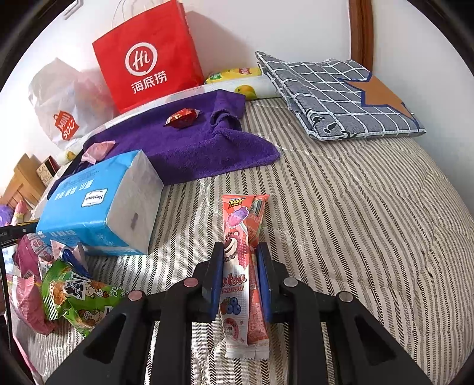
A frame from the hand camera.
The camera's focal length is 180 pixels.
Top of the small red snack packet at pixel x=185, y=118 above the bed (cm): 3.2
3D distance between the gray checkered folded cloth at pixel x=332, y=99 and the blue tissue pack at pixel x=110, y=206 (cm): 30.8
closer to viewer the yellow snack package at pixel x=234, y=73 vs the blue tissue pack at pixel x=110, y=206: blue tissue pack
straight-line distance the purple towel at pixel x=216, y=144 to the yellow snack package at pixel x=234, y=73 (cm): 30.8
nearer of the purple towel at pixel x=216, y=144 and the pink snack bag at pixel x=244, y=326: pink snack bag
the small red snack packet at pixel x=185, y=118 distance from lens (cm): 25.5
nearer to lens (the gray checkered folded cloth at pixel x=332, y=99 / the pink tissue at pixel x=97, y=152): gray checkered folded cloth
